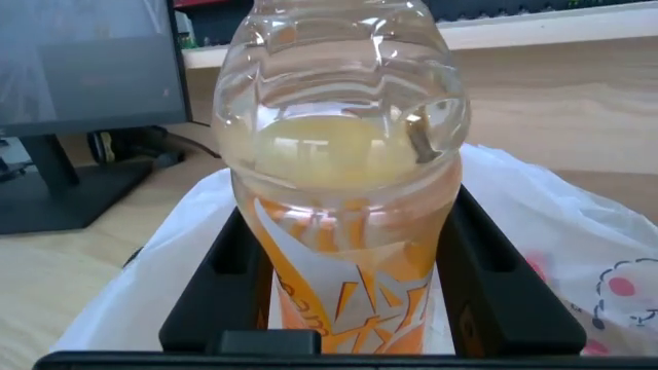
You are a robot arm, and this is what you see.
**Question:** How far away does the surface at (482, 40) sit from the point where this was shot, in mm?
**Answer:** Looks like 294 mm.

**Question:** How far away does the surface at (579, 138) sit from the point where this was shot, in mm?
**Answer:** Looks like 387 mm.

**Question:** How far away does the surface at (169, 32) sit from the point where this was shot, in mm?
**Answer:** Looks like 381 mm.

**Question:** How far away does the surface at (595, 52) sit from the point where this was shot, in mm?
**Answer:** Looks like 349 mm.

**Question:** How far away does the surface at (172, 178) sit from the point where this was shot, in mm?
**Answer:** Looks like 505 mm.

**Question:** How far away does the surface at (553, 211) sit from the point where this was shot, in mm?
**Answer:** Looks like 216 mm.

